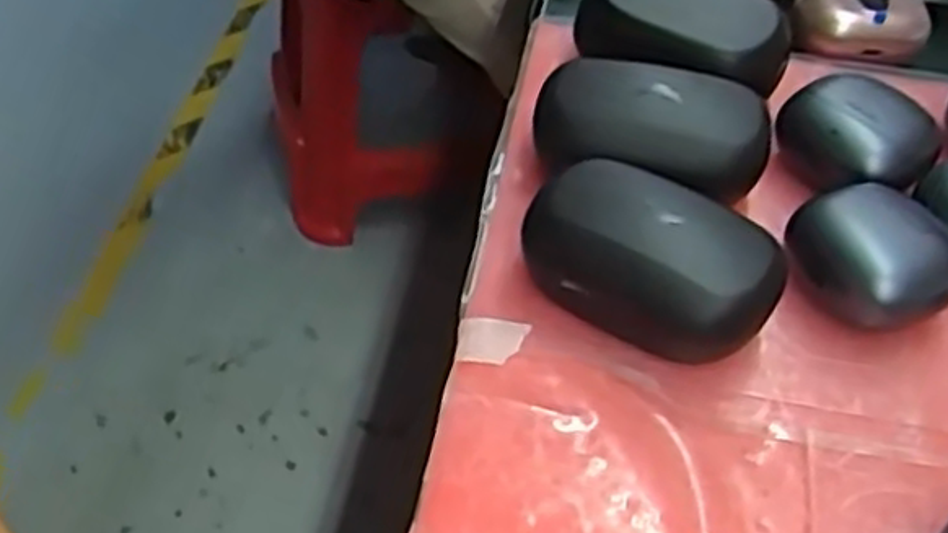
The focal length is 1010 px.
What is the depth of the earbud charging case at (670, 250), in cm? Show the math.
Endpoints: (531, 200), (768, 319)
True size ≈ 9.0 cm
Size in the image = √((768 − 531)² + (319 − 200)²) = 265 px
Depth = focal length × true size ÷ size in the image = 1010 × 9.0 ÷ 265 = 34.3 cm
